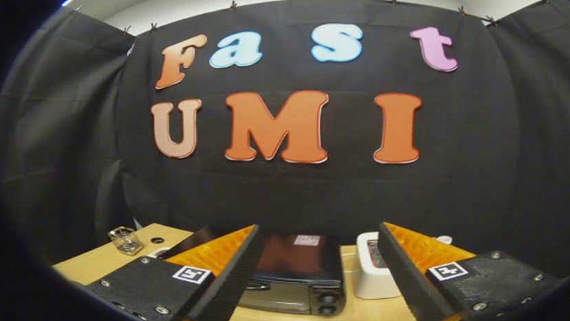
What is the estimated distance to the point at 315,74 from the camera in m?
0.758

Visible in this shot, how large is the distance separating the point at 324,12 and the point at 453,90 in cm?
64.6

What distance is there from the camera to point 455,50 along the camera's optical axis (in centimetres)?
62.9

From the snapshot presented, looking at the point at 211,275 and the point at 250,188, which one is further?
the point at 250,188

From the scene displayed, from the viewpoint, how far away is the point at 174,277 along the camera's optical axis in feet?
0.251

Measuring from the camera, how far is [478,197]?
64.3 centimetres

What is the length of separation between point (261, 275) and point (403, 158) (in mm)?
626

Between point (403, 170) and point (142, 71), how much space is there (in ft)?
4.386

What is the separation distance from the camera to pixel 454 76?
0.640 meters

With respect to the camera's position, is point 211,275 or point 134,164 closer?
point 211,275

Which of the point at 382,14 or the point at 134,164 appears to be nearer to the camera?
the point at 382,14

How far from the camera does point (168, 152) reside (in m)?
0.917

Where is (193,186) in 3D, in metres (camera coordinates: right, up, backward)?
(-0.388, -0.128, -0.895)

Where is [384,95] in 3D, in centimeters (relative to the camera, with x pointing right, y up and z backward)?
(34.5, 26.2, -70.7)

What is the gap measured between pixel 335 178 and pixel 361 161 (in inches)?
4.55

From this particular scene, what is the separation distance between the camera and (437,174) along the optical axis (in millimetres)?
683

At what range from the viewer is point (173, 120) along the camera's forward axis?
2.954 ft
